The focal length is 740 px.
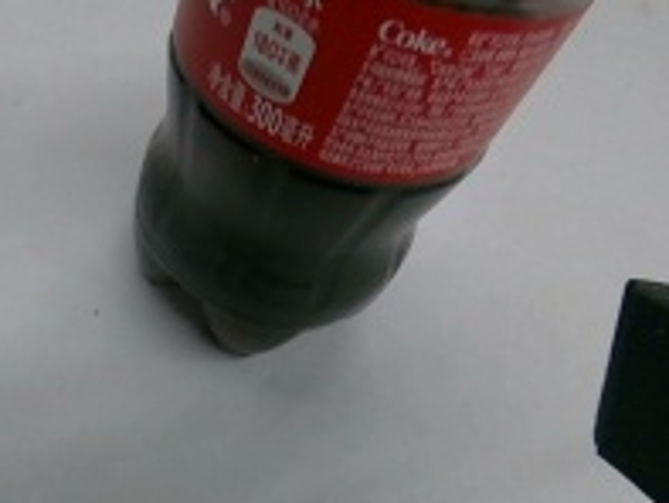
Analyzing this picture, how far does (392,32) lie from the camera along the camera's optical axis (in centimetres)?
10.8

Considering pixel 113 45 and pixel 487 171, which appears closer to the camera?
pixel 113 45

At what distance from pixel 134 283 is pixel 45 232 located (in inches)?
0.99

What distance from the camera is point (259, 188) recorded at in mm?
131

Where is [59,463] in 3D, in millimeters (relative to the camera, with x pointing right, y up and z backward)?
(-55, -43, -140)

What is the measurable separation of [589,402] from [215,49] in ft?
0.444

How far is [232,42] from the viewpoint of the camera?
0.117 metres

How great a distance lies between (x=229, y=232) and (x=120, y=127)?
0.076 m

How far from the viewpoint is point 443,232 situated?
21.8 centimetres

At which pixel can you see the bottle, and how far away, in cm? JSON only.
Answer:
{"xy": [324, 147], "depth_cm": 12.3}

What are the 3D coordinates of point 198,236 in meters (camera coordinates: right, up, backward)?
(-0.027, 0.003, -0.145)

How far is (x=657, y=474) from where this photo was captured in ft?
0.303

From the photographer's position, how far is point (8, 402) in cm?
14.3

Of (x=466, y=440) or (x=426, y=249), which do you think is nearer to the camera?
(x=466, y=440)

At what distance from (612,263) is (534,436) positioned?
71mm

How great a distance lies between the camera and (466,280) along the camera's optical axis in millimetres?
210

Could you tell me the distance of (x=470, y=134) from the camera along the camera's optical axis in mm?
127

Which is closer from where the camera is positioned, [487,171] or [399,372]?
[399,372]
